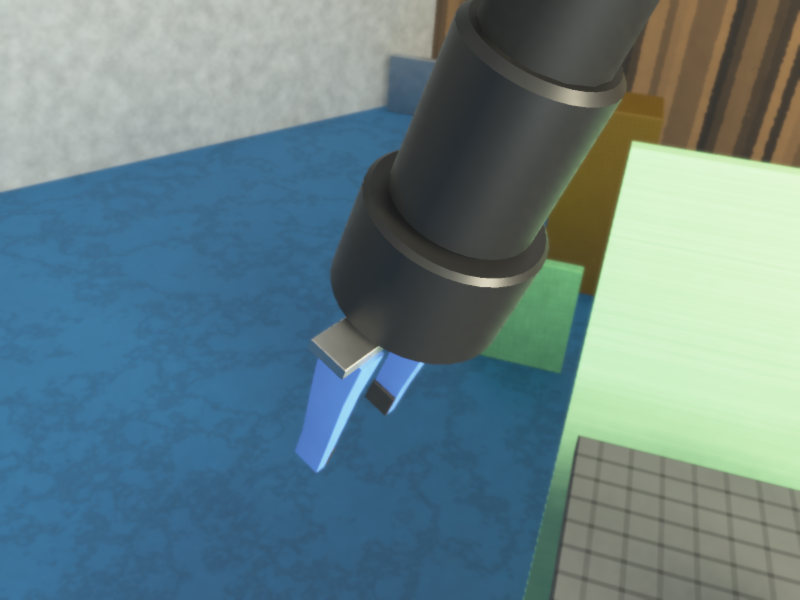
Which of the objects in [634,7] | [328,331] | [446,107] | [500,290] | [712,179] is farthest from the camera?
[712,179]

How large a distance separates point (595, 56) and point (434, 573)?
132.2cm

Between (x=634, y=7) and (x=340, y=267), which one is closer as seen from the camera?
(x=634, y=7)

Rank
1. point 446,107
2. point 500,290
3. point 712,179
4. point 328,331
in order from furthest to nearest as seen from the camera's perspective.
point 712,179 → point 328,331 → point 500,290 → point 446,107

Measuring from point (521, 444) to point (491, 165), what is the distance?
1554 millimetres

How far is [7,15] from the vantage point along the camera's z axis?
2409 mm

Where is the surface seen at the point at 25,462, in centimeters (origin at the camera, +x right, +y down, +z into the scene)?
(-76.1, 33.0, 157.0)

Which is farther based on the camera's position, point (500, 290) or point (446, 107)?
point (500, 290)

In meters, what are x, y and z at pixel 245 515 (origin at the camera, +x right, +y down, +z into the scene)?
(-0.299, 0.416, 1.493)

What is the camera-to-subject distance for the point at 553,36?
0.208 m

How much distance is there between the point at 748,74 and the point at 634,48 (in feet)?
1.520

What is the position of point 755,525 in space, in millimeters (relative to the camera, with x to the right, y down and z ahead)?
(309, 196, 672)

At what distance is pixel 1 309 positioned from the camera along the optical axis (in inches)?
79.87

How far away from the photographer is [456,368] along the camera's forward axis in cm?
195.0

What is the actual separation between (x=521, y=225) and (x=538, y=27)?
0.217 feet

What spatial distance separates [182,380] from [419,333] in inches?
64.95

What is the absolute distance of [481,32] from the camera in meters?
0.222

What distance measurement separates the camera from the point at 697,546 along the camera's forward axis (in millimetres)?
647

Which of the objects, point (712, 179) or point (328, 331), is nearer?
point (328, 331)

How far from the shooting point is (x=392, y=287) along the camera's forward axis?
0.876 ft

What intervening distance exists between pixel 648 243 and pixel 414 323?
604 mm

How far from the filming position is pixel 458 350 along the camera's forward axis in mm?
286

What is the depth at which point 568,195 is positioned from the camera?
7.142 feet
